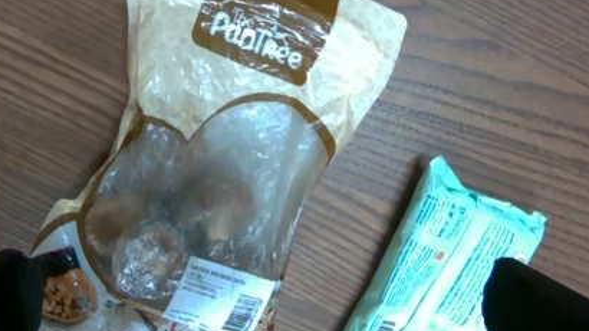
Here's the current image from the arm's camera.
Moving the teal packet at (415, 330) which way, right or left, would make it less off-centre in the picture?

Left.

Suppose someone pokes the teal packet at (415, 330) so it slides left in the picture; does it go toward the centre or away from the centre of the frame?

Toward the centre.

